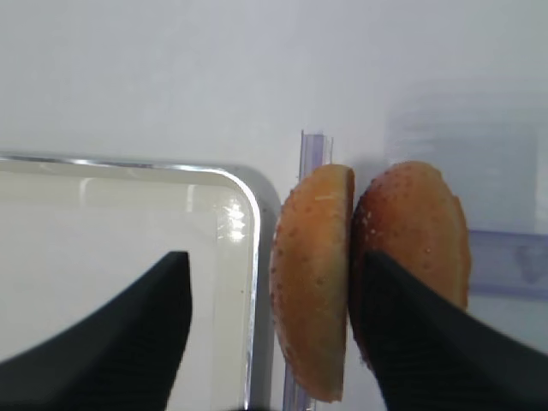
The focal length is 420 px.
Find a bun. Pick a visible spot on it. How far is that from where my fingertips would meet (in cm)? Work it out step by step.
Where the fingertips would meet: at (275, 277), depth ≈ 12.2 cm
Bun: at (309, 257), depth ≈ 13.5 cm
Forward = object depth − fingertip depth = 13.5 − 12.2 = 1.3 cm
Right of the fingertips ≈ 1.1 cm
Down from the fingertips ≈ -0.4 cm
Total distance = √(forward² + right² + down²) = √(1.3² + 1.1² + (-0.4)²) = 1.7 cm
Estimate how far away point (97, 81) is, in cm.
26.6
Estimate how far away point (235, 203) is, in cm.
24.8
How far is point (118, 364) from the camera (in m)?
0.065
